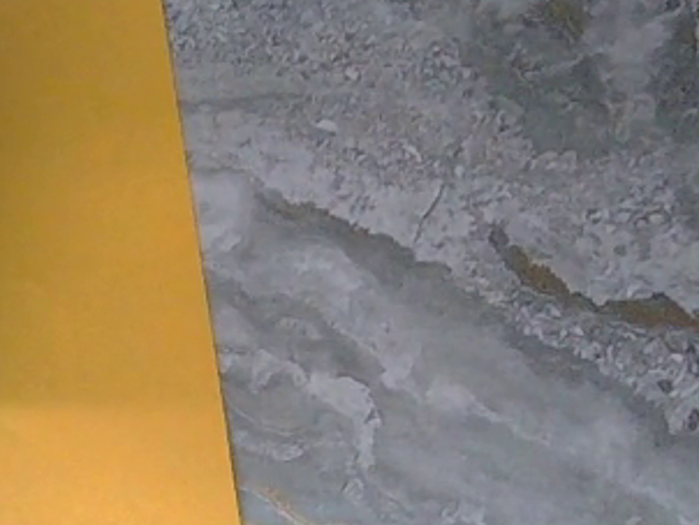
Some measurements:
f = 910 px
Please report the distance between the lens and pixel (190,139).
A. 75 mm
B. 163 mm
B. 163 mm

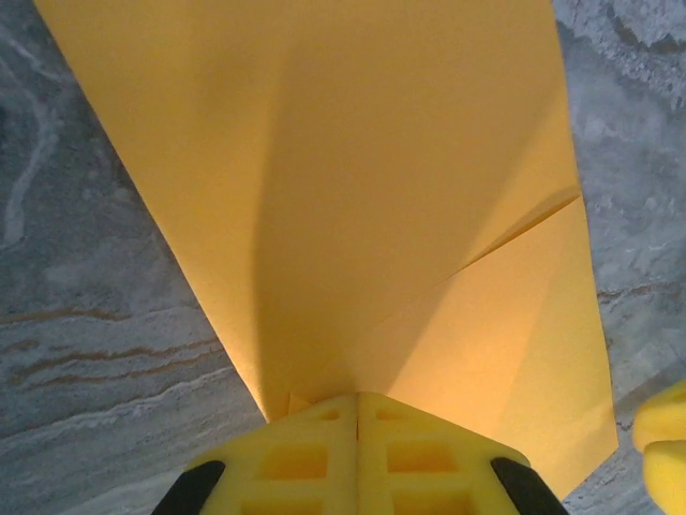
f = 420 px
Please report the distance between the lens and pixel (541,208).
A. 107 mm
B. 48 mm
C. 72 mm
A. 107 mm

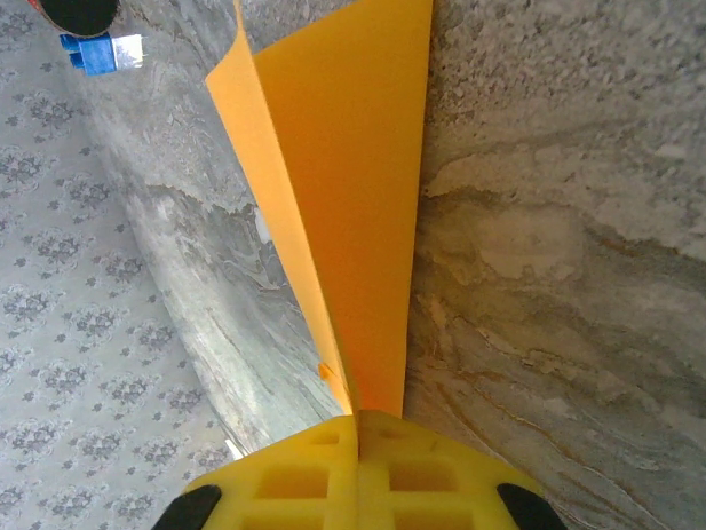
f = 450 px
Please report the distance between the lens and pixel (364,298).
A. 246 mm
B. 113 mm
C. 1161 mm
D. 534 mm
B. 113 mm

